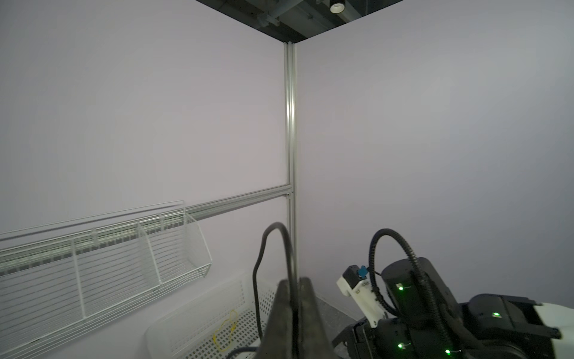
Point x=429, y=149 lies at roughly 55.2 cm from the camera.
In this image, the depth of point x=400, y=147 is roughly 59.9 cm.
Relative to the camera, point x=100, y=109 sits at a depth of 43.1 cm.
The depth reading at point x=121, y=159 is 46.4 cm.
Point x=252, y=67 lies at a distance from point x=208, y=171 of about 36.9 cm.
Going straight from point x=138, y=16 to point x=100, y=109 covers 22.0 cm.
